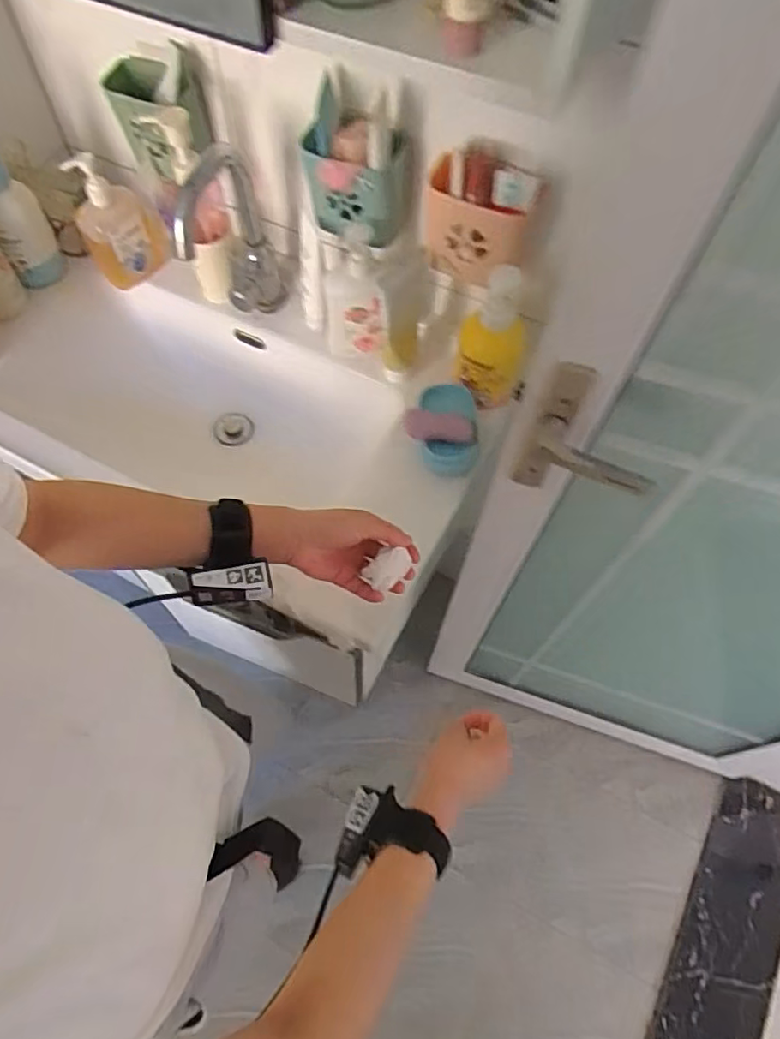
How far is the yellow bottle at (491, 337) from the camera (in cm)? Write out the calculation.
Endpoints: (500, 266), (484, 409)
True span: about 17.6 cm
Apparent span = sqrt((500 - 484)^2 + (409 - 266)^2) = 144 px
Focal length: about 610 px
Depth = focal length * true span / apparent span = 610 * 17.6 / 144 = 74.6 cm
